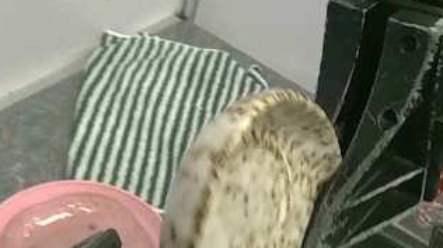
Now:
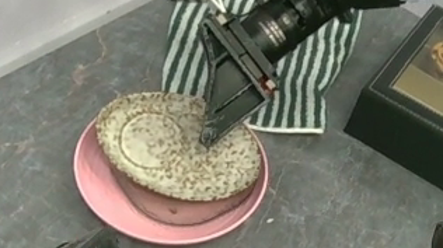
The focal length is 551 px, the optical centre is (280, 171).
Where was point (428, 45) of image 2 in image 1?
hidden
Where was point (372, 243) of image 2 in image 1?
out of view
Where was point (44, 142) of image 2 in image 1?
out of view
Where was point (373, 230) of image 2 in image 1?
out of view
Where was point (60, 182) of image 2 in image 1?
out of view
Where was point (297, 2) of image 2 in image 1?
moved
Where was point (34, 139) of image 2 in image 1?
out of view
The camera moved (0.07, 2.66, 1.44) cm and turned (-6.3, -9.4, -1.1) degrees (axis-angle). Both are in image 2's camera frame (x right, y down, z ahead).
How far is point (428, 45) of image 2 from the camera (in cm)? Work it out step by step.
Match in image 1: hidden, so can't triangulate
Estimated depth ≈ 72.5 cm
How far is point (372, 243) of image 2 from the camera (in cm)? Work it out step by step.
Match in image 1: out of view, so can't triangulate
Estimated depth ≈ 59.8 cm
